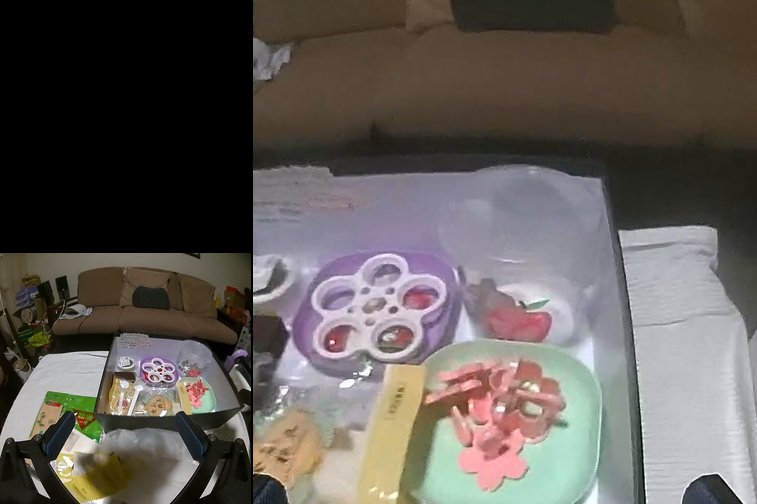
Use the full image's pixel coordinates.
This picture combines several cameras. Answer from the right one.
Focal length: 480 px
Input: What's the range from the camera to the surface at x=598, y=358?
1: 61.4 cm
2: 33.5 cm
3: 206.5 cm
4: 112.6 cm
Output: 2
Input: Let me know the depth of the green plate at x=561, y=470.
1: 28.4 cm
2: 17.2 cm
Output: 1
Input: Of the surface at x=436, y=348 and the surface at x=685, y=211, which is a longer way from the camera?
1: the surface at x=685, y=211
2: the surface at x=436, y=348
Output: 1
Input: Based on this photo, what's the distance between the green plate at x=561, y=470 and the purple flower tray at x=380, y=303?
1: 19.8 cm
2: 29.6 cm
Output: 1
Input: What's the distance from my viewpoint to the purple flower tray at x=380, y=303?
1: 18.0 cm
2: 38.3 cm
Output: 2
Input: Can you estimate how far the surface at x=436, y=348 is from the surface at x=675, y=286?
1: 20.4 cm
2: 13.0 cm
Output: 1
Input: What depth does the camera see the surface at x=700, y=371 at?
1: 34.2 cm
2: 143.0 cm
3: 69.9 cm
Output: 1
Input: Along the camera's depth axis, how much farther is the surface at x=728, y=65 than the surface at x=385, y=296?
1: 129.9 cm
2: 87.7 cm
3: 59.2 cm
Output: 3
